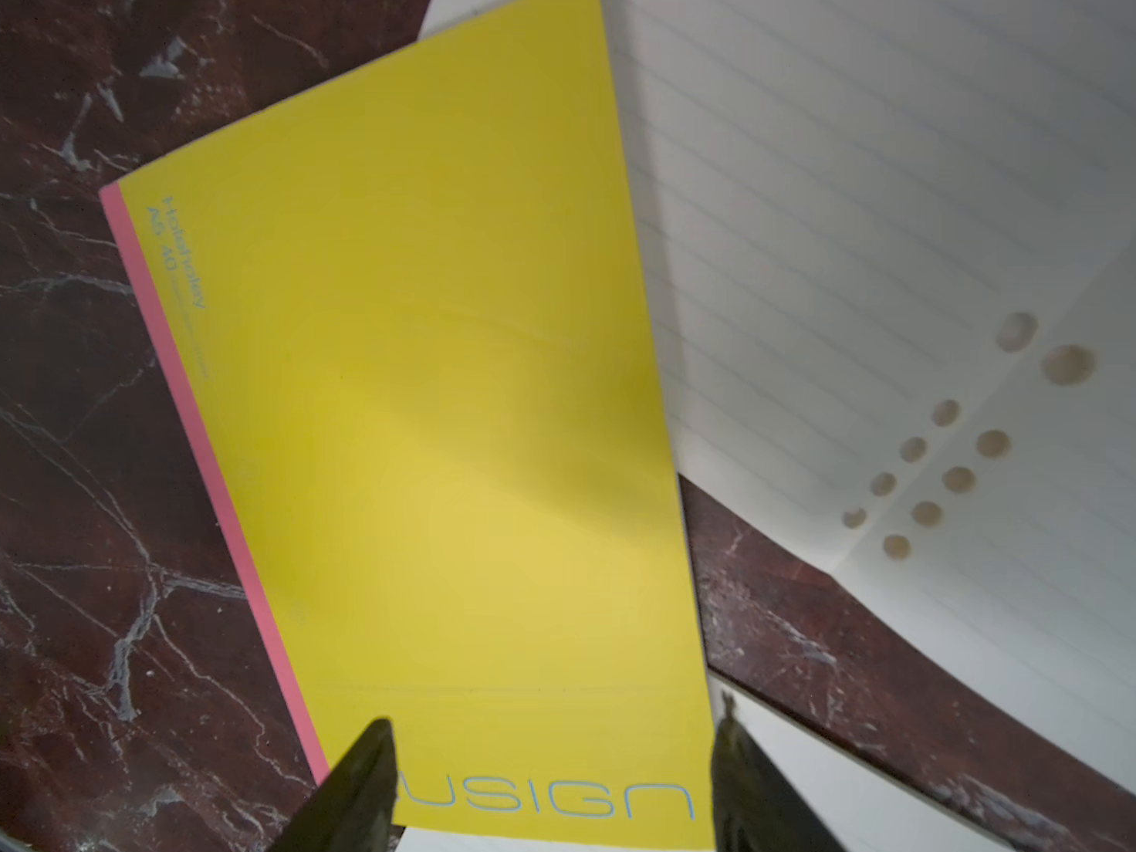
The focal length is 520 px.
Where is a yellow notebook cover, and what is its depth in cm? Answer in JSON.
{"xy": [380, 255], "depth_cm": 13.6}
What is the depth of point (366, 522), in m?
0.160
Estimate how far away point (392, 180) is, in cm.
13.0
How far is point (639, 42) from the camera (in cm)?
11.1
